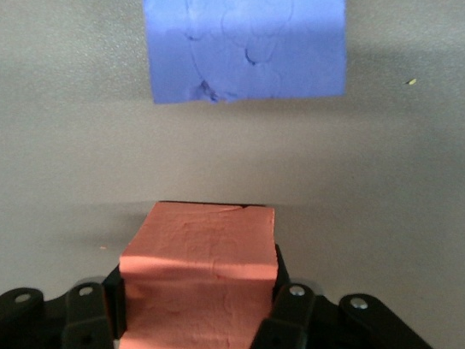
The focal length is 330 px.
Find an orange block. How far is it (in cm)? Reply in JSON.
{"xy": [198, 267], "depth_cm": 12.7}
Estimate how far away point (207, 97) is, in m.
0.11
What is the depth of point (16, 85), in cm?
16.4
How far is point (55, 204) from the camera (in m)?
0.18
